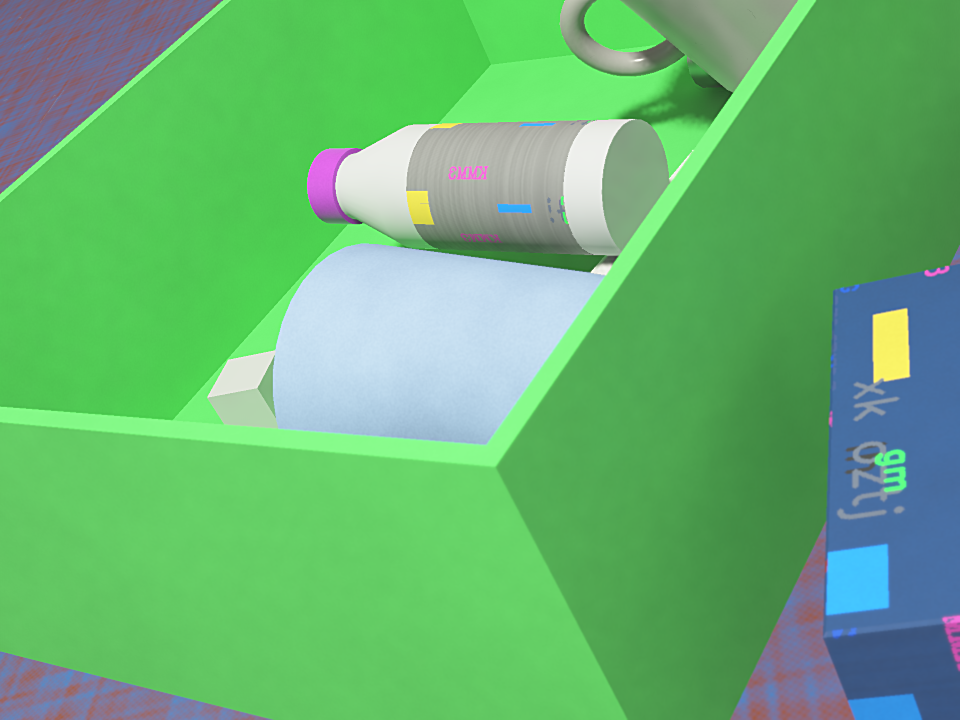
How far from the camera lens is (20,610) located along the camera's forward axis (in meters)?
0.497

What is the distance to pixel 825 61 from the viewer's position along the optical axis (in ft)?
1.364

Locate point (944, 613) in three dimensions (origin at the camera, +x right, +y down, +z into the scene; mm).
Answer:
(89, 49, 287)

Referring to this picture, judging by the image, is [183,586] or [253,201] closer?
[183,586]

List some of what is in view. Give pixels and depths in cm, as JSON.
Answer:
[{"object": "bottle", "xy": [498, 185], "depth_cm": 51.9}]

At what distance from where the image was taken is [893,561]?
30.2 centimetres

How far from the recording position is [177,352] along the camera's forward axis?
0.614 m

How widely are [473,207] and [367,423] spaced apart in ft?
0.388

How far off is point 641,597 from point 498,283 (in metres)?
0.121

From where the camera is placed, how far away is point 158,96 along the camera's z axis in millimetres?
603

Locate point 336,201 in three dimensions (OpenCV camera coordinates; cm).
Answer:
(-5.6, -6.1, 57.8)

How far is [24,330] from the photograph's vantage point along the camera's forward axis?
0.556 meters

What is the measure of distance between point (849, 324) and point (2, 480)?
24.2 cm

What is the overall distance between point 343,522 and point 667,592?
0.079 m

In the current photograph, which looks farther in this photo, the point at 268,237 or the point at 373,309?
the point at 268,237

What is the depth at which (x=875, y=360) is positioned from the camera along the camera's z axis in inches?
13.93

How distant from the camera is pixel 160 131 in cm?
60.4

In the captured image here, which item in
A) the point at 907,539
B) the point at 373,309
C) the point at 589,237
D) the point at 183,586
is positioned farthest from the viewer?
the point at 589,237
